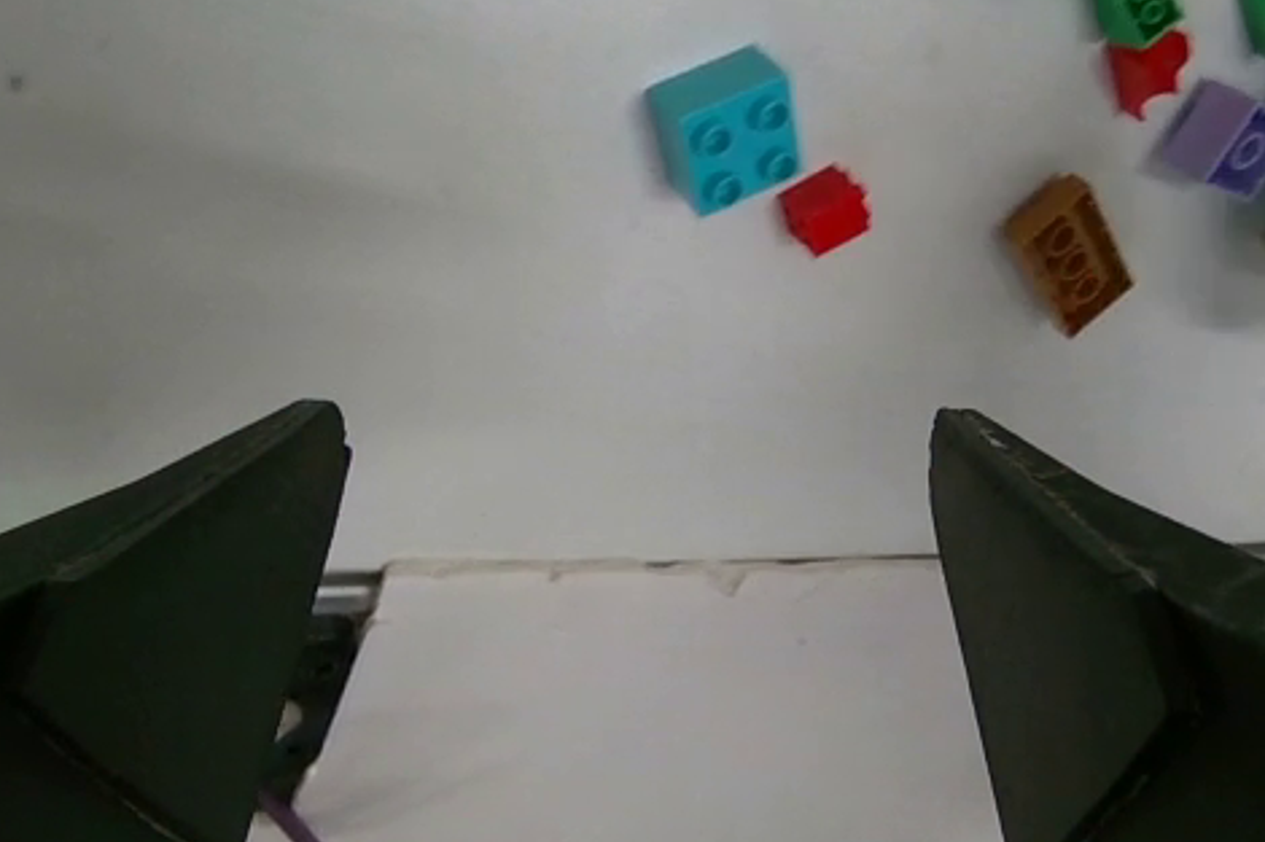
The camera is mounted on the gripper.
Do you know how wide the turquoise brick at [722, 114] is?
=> 0.034 meters
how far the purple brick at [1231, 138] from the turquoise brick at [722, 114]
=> 0.191 meters
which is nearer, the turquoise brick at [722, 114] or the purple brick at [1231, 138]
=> the turquoise brick
